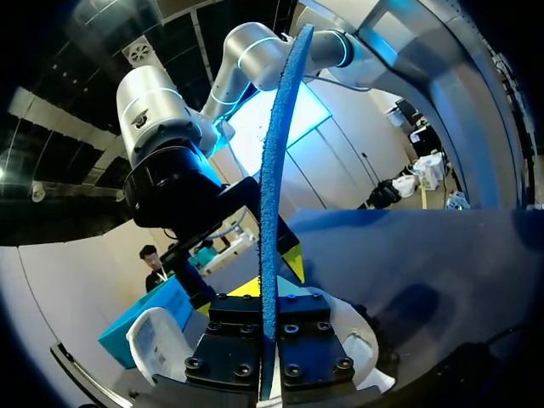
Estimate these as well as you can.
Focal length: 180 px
**Question:** Which one is farther, camera-wise: the spot at pixel <351, 302> or the spot at pixel <289, 206>?
**Answer:** That's the spot at pixel <289, 206>.

**Question:** What's the camera depth reading for the spot at pixel <190, 85>?
**Answer:** Close to 3.40 meters.

**Question:** I'd like to know the distance between the spot at pixel <174, 113> and the spot at pixel <289, 206>.
**Answer:** Estimated: 2.09 meters.

**Question:** the depth at the spot at pixel <342, 216>?
**Answer:** It's 0.51 meters away.

**Question:** How far off is the spot at pixel <404, 169> from the spot at pixel <342, 216>?
**Answer:** I'd say 2.49 meters.

**Question:** The spot at pixel <195, 254> is how far from the camera?
**Answer:** Its depth is about 1.74 meters.

**Question:** How far does the spot at pixel <174, 113> lie from the point of view of this shot?
**Answer:** I'd say 0.16 meters.

